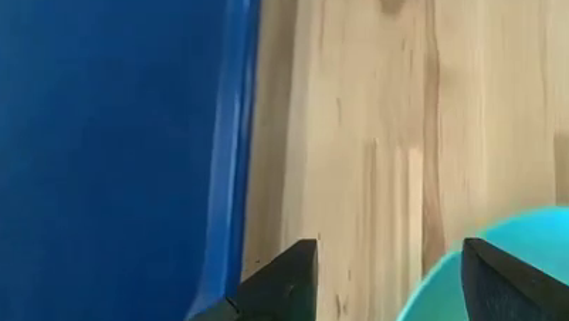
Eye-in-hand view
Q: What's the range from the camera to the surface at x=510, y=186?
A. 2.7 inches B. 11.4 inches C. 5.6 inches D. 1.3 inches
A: B
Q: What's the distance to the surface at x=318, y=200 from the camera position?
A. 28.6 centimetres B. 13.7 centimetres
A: A
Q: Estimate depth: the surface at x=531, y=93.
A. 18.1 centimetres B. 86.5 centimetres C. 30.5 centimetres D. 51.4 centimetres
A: C
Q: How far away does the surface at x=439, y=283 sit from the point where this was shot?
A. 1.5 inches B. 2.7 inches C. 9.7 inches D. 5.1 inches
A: C
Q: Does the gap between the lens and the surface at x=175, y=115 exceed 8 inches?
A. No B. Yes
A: B
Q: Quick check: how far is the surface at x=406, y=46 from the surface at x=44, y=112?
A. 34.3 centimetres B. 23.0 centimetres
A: B
